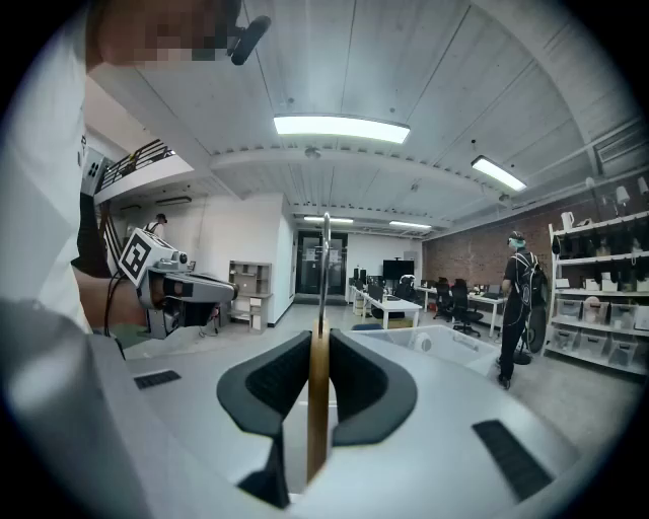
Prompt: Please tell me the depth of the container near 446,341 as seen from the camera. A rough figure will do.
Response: 0.68 meters.

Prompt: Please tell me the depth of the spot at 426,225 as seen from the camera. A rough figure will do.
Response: 3.62 meters.

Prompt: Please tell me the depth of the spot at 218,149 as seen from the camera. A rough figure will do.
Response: 1.68 meters.

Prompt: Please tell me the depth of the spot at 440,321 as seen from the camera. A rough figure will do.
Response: 3.25 meters.

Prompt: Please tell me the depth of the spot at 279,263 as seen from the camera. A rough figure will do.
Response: 3.18 meters.

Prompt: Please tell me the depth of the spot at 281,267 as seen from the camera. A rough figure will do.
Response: 3.34 meters.

